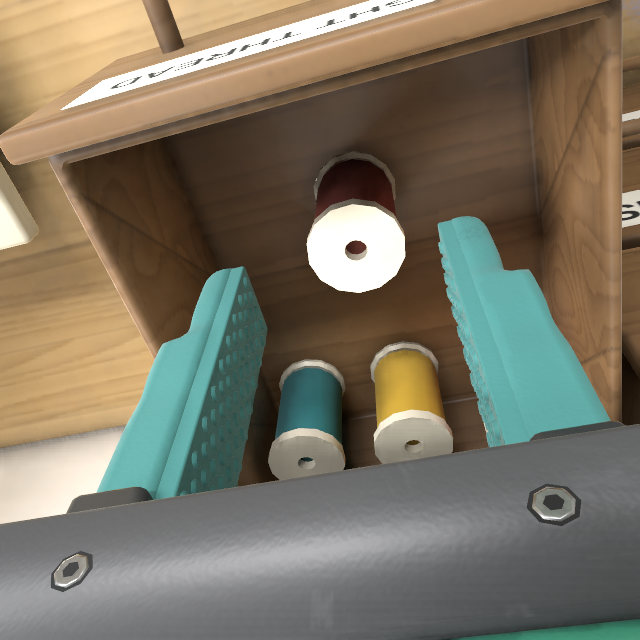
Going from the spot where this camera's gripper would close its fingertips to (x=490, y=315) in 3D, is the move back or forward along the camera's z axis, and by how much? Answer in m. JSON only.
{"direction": "back", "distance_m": 0.047}

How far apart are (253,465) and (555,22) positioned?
0.18 meters

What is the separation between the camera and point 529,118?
8.09 inches

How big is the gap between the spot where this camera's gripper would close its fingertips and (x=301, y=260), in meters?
0.09

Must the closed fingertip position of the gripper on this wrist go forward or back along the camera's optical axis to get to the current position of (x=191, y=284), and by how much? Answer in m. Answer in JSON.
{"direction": "forward", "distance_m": 0.061}

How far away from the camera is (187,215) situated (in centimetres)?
22.2

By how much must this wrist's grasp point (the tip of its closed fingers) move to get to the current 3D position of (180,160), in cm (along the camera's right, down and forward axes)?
(-5.7, -4.7, 6.6)

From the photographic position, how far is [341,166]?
207 millimetres

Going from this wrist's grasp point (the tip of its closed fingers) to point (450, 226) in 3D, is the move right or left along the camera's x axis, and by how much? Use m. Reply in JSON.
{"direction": "right", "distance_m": 0.023}

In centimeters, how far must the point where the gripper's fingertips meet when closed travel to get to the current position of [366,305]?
9.9

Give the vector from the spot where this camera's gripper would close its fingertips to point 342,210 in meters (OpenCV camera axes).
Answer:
(0.000, -0.021, 0.023)

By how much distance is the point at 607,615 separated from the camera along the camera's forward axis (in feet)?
0.16

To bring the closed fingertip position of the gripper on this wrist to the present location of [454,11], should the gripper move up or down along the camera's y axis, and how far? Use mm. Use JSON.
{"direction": "up", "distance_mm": 50}

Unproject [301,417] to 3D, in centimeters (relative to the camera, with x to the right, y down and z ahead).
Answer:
(-0.7, 3.8, 23.7)

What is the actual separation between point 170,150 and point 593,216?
142 millimetres

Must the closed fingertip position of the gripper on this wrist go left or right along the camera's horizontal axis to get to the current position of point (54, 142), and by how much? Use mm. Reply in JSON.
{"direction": "left", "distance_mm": 66}

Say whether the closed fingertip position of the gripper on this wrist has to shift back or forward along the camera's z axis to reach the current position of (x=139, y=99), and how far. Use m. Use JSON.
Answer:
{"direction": "back", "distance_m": 0.022}

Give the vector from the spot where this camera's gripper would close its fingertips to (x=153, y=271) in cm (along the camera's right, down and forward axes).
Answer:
(-5.8, -0.4, 3.3)

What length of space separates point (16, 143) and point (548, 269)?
184 millimetres

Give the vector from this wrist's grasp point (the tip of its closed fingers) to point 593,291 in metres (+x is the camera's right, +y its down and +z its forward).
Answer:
(0.072, 0.002, 0.023)
